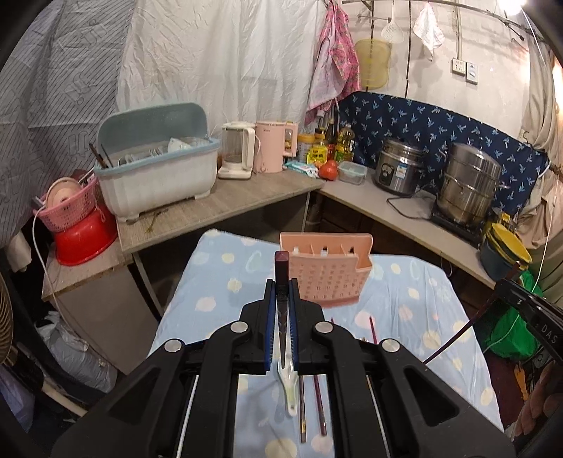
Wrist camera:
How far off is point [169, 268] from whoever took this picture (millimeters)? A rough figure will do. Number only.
805
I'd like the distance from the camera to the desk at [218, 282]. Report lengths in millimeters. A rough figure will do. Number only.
465
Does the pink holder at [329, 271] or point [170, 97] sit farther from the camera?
point [170, 97]
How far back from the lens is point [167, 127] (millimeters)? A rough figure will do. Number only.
641
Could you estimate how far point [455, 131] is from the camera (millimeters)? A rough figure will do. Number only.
808
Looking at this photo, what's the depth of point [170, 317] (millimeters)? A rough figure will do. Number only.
366
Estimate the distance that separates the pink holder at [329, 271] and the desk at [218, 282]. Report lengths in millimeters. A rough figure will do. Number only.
247
